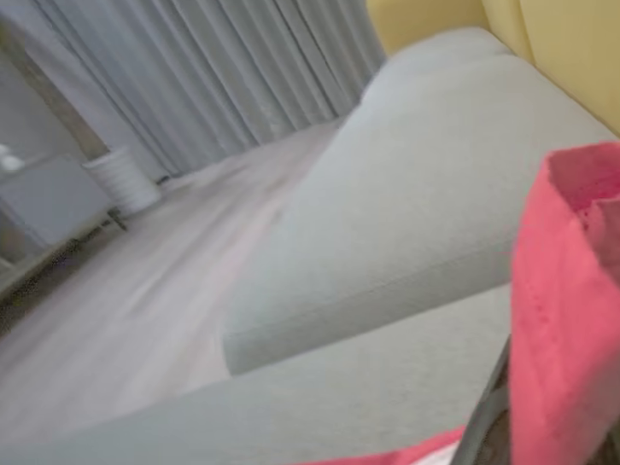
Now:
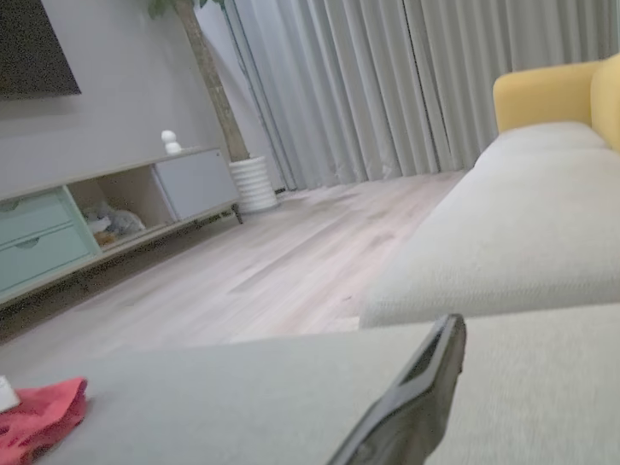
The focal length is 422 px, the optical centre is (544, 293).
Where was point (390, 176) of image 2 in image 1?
[281, 134]
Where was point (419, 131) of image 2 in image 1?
[299, 74]
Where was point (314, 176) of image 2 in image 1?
[196, 153]
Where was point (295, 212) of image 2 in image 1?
[183, 203]
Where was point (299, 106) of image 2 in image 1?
[148, 75]
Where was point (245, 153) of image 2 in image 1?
[102, 146]
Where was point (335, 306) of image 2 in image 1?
hidden
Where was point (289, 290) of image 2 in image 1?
[190, 300]
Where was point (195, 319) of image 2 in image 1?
[93, 360]
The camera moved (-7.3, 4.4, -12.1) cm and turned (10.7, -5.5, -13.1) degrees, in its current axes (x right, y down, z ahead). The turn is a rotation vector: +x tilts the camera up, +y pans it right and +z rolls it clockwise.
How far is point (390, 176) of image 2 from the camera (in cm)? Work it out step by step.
In image 1: (281, 134)
Lens distortion: small
Without the rotation = (281, 134) rotated by (-10.7, 5.5, 13.1) degrees = (376, 179)
Shift in x = 376 - 390 = -14 px
Pixels from centre = 376 - 544 = -168 px
Depth = (focal length * move right - pixels from centre * move ahead) / shift = (422 * (-7.3) - (-168) * (-12.1)) / (-14) = (-3080.6 - 2032.8) / (-14) = -5113.4 / (-14) = 365.2 cm
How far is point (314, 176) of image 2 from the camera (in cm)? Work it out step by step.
In image 1: (196, 153)
Lens distortion: too large to triangulate
Depth ≈ 358.4 cm
